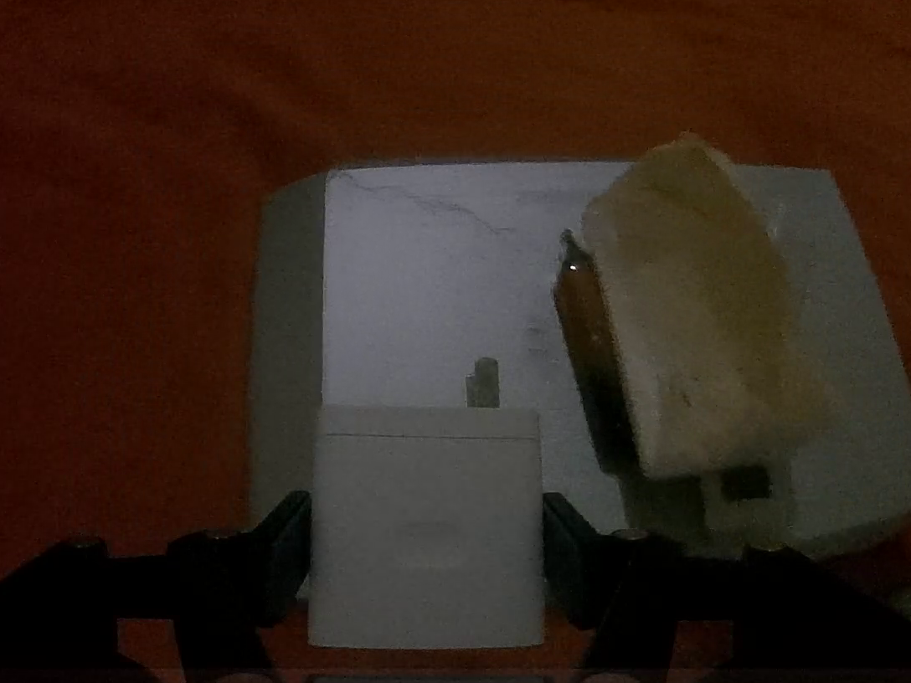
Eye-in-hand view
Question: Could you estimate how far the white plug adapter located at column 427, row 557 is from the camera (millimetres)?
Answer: 125 mm.

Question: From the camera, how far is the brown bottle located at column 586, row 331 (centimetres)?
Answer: 29.8 cm.

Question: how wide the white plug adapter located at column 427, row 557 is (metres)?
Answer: 0.049 m.

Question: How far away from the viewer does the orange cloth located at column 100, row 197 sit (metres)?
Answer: 0.346 m.

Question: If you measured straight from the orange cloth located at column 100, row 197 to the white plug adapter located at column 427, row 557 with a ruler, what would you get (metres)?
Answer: 0.338 m.

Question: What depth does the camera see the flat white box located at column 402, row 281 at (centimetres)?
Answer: 32.0 cm.

